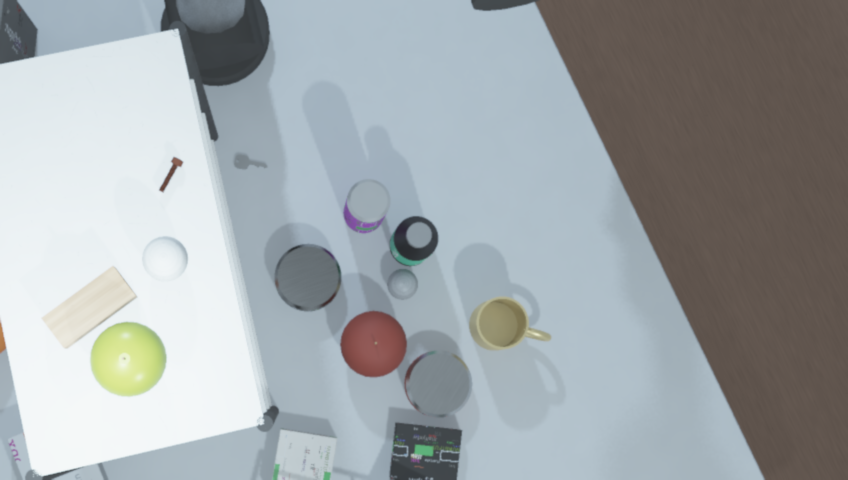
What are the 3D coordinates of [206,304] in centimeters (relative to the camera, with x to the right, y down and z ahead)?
(-19.3, 5.7, 125.6)

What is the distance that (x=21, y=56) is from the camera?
174.2cm

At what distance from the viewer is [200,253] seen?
126.0 cm

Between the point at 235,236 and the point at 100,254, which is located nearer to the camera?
the point at 100,254

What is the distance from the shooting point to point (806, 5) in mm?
2836

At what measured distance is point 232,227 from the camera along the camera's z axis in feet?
5.931

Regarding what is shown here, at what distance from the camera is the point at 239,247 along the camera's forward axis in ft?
5.977

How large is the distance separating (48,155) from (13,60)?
19.35 inches

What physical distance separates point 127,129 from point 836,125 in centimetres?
189.8

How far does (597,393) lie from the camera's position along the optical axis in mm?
1845

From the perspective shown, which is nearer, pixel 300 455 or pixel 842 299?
pixel 300 455

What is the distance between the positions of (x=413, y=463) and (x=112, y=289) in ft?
2.171

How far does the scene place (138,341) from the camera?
1.192 metres

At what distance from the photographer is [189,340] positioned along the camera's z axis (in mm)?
1251

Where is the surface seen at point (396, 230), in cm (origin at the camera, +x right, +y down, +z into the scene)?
(-3.4, -1.2, 174.9)

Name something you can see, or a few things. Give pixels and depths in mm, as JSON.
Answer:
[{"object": "key", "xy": [246, 162], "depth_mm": 1830}, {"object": "block", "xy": [89, 307], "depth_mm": 1225}]

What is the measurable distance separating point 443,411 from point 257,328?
0.261 metres
